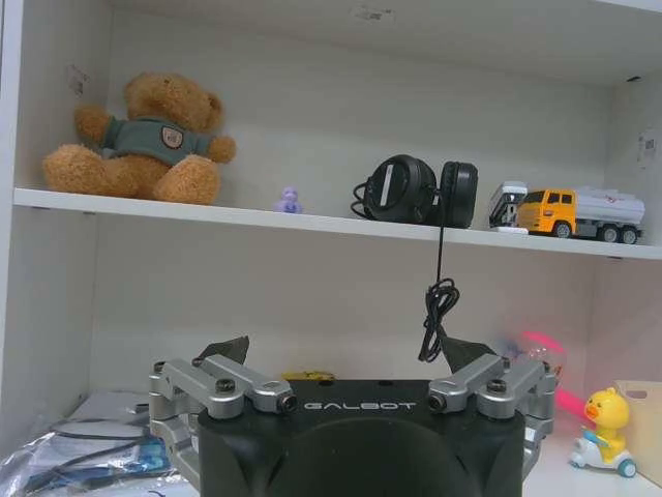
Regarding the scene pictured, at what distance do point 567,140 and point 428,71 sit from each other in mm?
319

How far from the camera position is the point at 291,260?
0.733 m

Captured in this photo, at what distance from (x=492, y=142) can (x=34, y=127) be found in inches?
29.17

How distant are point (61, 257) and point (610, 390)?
83.1cm

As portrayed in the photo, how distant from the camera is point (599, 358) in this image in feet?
2.648

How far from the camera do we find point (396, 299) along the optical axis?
0.766 meters

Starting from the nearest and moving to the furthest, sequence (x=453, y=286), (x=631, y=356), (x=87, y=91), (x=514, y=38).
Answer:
(x=453, y=286)
(x=87, y=91)
(x=514, y=38)
(x=631, y=356)

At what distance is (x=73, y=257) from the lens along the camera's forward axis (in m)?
0.599

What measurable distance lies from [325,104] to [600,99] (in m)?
0.568

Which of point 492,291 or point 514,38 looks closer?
point 514,38

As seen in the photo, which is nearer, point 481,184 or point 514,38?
point 514,38

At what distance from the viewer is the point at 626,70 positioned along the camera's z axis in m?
0.735

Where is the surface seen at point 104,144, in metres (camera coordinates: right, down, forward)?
(-0.324, -0.156, 0.588)

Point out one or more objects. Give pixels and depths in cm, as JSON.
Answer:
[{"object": "yellow duck toy", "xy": [602, 440], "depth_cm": 60.2}]

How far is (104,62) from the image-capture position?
2.140ft

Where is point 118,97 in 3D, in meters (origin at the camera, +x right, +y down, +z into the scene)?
(-0.349, -0.257, 0.674)

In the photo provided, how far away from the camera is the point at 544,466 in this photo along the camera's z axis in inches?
23.88

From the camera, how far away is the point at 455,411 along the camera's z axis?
0.417 feet
